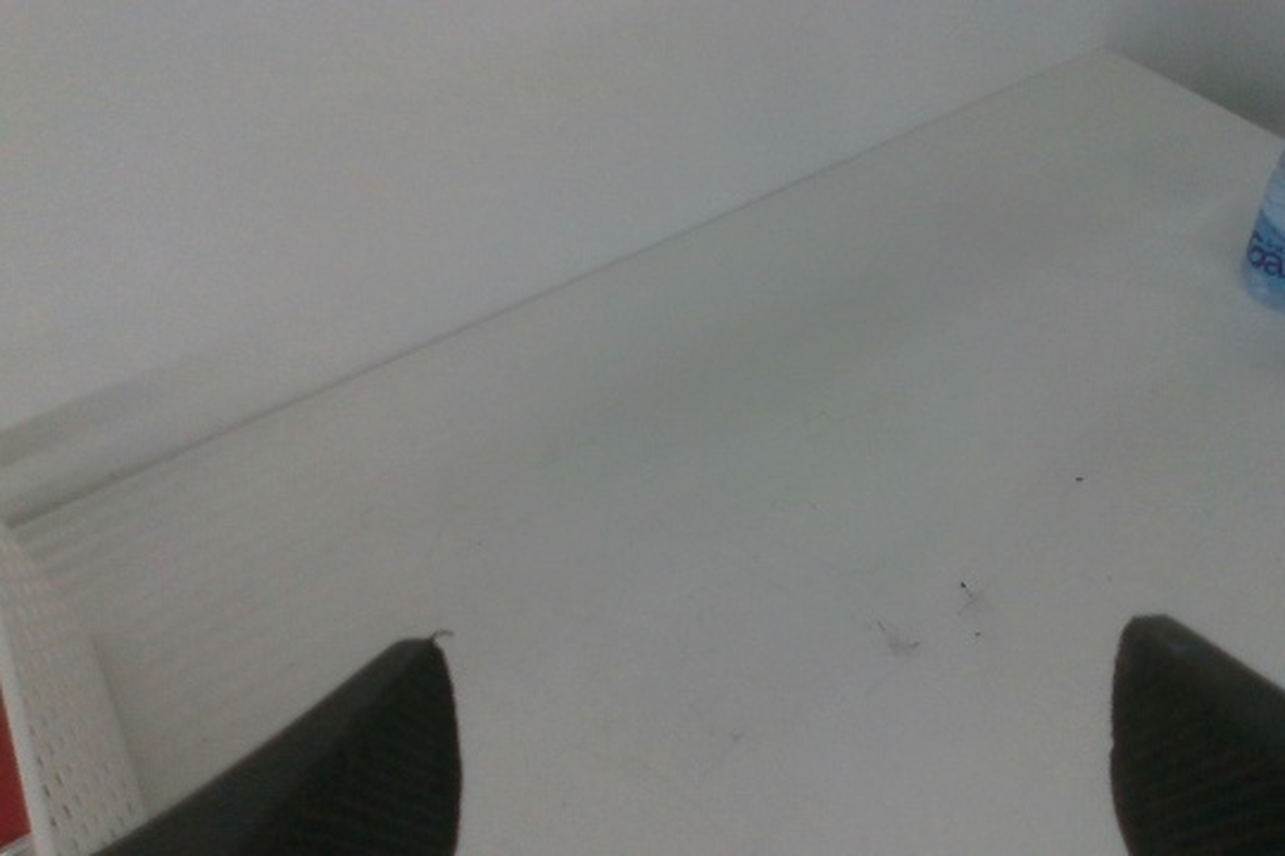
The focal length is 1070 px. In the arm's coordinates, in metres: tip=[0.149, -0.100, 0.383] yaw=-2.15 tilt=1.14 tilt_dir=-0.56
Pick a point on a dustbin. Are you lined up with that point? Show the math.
Dustbin: pixel (44, 693)
Going straight down, the gripper lands: below the picture
Offset right in the picture ≈ -0.297 m
Offset up in the picture ≈ 0.162 m
Picture right, in the arm's axes = (cos(yaw), sin(yaw)) = (cos(-2.15), sin(-2.15)) = (-0.547, -0.837)
Picture up, in the arm's axes = (-sin(yaw), cos(yaw)) = (0.837, -0.547)
Move = offset right × picture right + offset up × picture up = -0.297 × (-0.547, -0.837) + 0.162 × (0.837, -0.547) = (0.298, 0.160) m
Target = tip + move = (0.149, -0.100) + (0.298, 0.160) = (0.447, 0.060) m
Length of the move = √(0.298² + 0.160²) = 0.338 m
Lined up (within 0.02 m)? 0.338 ≥ 0.02, so no
